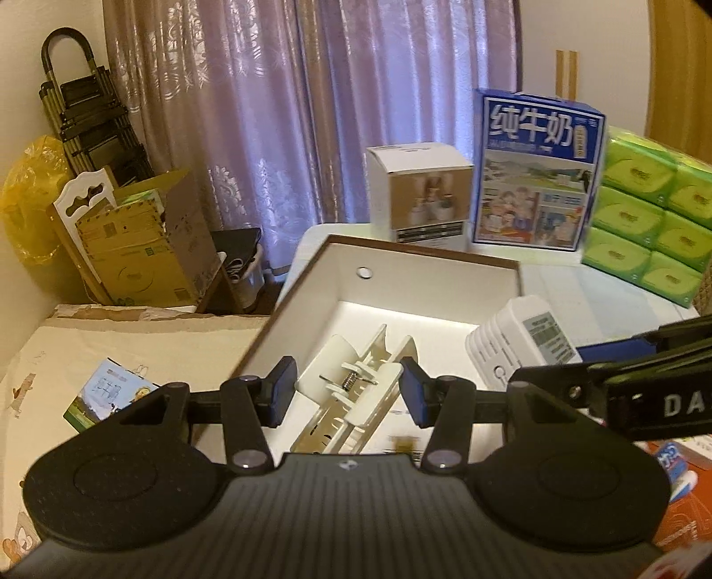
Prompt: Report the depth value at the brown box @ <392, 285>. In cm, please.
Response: The depth is 44.9 cm.

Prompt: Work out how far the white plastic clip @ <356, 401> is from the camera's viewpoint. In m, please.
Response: I'd say 0.143 m.

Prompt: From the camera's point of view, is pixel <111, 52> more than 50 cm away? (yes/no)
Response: Yes

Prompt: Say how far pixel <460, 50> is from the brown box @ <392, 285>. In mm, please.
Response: approx 1141 mm

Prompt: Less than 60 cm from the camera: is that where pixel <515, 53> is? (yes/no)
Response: No

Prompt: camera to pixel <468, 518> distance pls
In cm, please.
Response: It's roughly 4.2 cm from the lens.

